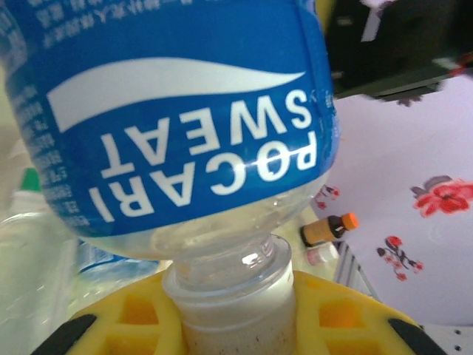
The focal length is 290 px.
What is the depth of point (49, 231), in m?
0.236
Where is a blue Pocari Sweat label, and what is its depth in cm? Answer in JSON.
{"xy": [166, 112], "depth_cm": 5.3}
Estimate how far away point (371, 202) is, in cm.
64.5
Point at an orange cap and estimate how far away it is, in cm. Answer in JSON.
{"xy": [350, 222], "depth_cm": 50.2}
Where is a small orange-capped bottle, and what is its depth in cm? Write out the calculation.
Pixel: (327, 229)
Edge pixels: (302, 240), (356, 218)
Span in pixels = sqrt((356 - 302)^2 + (240 - 218)^2) = 58 px
Actual span ≈ 10.5 cm
Depth = focal length * actual span / span in pixels = 290 * 10.5 / 58 = 52.5 cm
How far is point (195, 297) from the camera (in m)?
0.066
